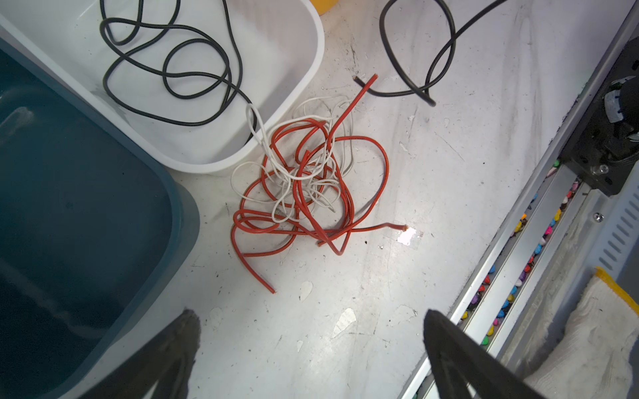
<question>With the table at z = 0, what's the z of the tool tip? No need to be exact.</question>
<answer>around 0.12 m</answer>
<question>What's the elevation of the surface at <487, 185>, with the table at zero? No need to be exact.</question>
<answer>around 0.00 m</answer>
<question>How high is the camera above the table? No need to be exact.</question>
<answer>around 0.22 m</answer>
